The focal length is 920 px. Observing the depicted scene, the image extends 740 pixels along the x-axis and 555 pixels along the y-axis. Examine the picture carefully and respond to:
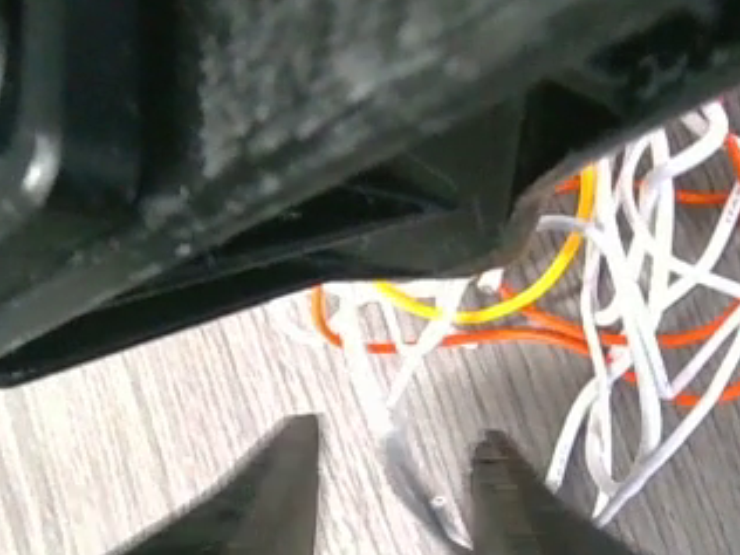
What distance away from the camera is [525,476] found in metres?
0.115

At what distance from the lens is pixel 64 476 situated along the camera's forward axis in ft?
0.761

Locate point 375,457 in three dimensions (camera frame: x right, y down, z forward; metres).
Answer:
(0.001, 0.038, 0.193)

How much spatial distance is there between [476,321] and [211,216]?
0.139 metres

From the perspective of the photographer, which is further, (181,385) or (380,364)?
(181,385)

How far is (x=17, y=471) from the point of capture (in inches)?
9.41

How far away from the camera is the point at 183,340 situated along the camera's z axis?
0.711 feet

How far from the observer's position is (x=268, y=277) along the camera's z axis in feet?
0.346

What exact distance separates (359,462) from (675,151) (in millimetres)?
90

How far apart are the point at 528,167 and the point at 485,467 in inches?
2.05

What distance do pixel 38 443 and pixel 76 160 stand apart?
211 mm

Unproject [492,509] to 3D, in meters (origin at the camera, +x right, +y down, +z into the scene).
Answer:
(0.014, 0.027, 0.106)

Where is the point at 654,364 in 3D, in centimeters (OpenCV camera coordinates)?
(5.1, 1.6, 16.3)

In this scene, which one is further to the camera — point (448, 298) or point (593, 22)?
point (448, 298)

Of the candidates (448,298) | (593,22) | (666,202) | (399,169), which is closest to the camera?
(593,22)

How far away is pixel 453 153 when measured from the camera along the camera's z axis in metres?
0.083

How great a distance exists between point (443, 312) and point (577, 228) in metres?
0.032

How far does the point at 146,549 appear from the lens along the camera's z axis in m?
0.091

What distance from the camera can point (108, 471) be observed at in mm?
225

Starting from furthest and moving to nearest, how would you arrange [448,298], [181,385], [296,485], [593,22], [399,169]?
1. [181,385]
2. [448,298]
3. [296,485]
4. [399,169]
5. [593,22]

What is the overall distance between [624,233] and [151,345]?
115 millimetres

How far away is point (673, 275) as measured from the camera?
167mm
